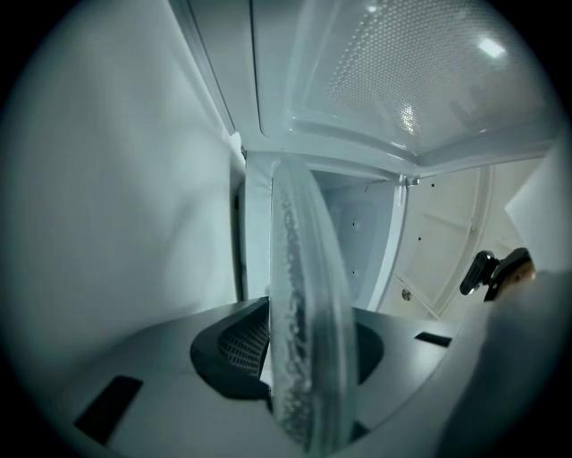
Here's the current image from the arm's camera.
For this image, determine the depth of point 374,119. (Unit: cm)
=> Approx. 7.1 centimetres
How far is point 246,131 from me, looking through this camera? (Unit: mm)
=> Approx. 90 millimetres
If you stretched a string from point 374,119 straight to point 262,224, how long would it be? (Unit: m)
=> Approx. 0.142 metres
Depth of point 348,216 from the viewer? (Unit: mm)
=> Approx. 318 millimetres
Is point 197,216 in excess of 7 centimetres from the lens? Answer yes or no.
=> Yes
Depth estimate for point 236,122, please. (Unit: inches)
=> Approx. 3.1 inches
